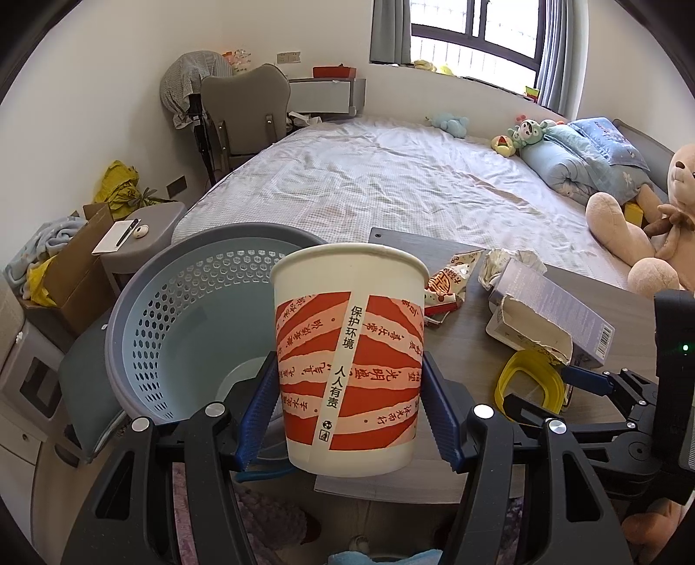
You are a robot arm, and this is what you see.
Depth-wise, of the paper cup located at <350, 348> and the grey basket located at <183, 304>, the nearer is the paper cup.
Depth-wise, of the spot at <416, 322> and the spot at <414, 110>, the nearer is the spot at <416, 322>.
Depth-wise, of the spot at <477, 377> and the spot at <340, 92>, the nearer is the spot at <477, 377>.
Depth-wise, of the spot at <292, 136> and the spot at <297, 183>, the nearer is the spot at <297, 183>.
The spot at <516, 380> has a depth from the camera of 206 mm.
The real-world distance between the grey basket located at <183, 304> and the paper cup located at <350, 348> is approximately 318 mm.
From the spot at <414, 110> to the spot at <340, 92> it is 590 mm.
